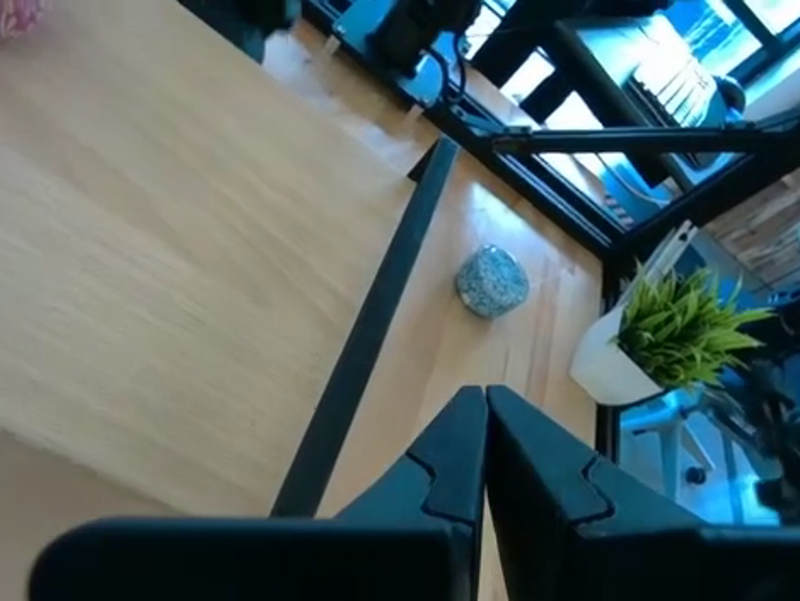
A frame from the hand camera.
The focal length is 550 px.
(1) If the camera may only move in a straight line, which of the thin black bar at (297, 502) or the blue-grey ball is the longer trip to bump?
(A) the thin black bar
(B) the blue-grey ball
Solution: B
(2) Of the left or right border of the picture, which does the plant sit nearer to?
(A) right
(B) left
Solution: A
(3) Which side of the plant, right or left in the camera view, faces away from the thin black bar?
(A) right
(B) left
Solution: A
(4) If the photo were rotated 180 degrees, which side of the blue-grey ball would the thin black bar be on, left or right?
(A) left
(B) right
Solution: B
